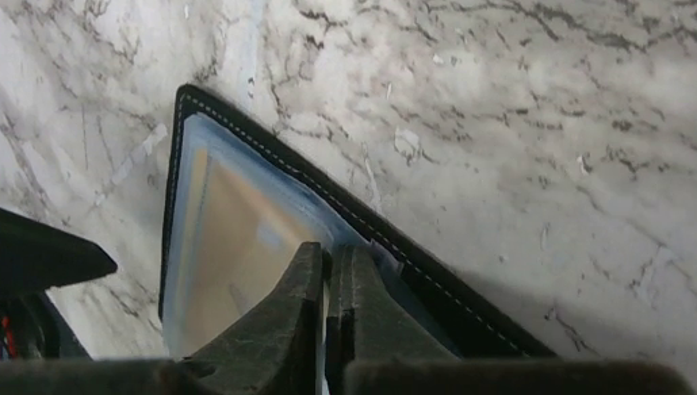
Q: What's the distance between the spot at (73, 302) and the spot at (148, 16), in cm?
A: They're about 20 centimetres apart.
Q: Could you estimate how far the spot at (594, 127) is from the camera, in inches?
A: That's 4 inches.
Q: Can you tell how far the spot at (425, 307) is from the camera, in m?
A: That's 0.14 metres.
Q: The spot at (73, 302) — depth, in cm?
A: It's 34 centimetres away.
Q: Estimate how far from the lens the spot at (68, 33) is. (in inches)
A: Approximately 10 inches.
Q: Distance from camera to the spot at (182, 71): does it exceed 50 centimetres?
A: No.
